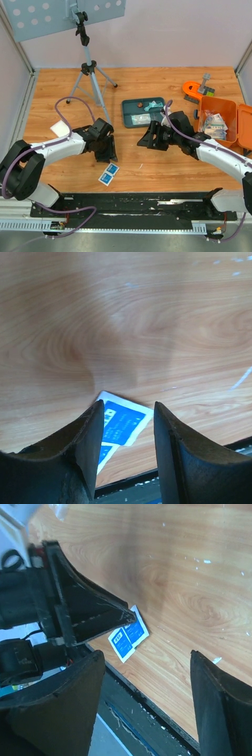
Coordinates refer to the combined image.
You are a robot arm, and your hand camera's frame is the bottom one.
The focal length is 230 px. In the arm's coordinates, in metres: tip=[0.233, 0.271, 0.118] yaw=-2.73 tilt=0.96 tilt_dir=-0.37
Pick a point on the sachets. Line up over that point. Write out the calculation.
Sachets: at (127, 638)
Going straight down, the gripper lands at: (225, 626)
Gap right in the picture ≈ -0.155 m
Gap up in the picture ≈ -0.043 m
Picture right, in the arm's axes = (cos(yaw), sin(yaw)) = (cos(-2.73), sin(-2.73)) = (-0.916, -0.400)
Picture up, in the arm's axes = (-sin(yaw), cos(yaw)) = (0.400, -0.916)
Move = gap right · picture right + gap up · picture up = -0.155 · (-0.916, -0.400) + (-0.043) · (0.400, -0.916) = (0.125, 0.101) m
Goal = tip + move = (0.233, 0.271) + (0.125, 0.101) = (0.358, 0.372) m
Distance to move = √(0.125² + 0.101²) = 0.161 m
Lined up already (within 0.02 m)? 0.161 ≥ 0.02, so no
